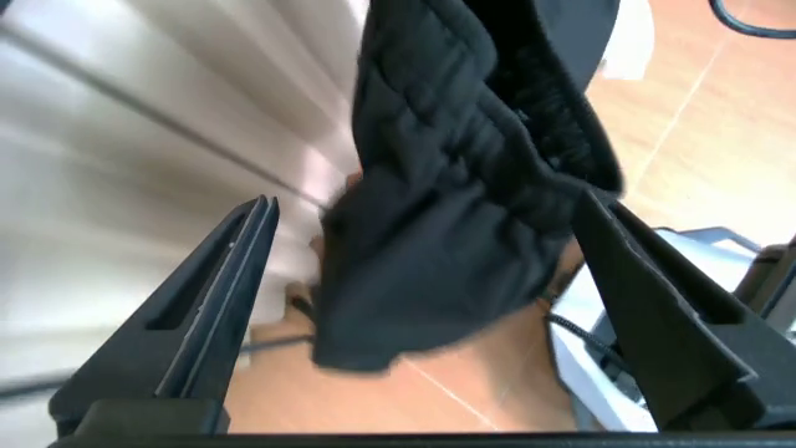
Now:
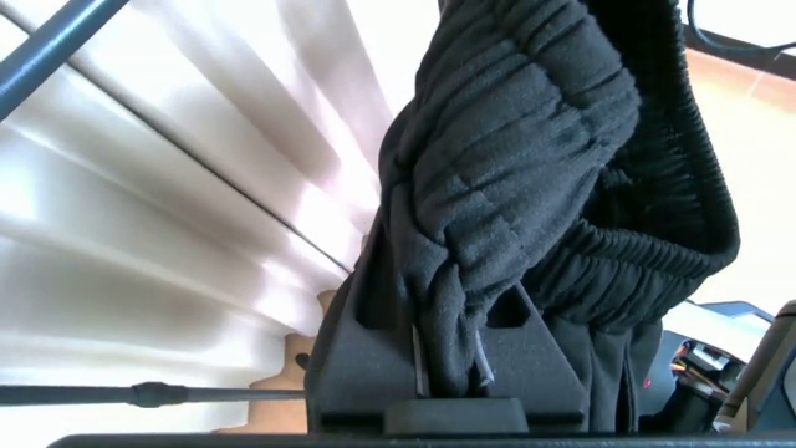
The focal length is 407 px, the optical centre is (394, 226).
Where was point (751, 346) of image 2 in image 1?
[725, 268]
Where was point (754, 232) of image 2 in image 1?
[737, 151]
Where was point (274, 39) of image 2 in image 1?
out of view
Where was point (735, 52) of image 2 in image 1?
out of view
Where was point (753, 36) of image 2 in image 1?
out of view
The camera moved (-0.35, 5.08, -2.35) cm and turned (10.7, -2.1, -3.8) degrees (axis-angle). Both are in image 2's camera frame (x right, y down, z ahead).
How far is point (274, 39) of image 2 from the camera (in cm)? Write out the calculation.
In image 1: out of view, so can't triangulate
Estimated depth ≈ 78.1 cm
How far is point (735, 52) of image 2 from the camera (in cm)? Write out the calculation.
In image 1: out of view, so can't triangulate
Estimated depth ≈ 140.8 cm
